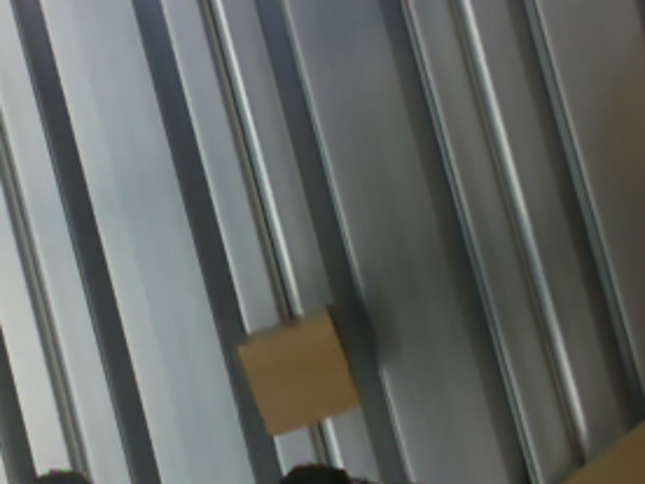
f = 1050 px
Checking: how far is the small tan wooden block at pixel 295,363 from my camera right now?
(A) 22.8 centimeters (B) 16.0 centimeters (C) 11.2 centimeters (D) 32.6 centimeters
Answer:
D
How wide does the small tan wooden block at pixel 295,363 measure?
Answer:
3.0 centimeters
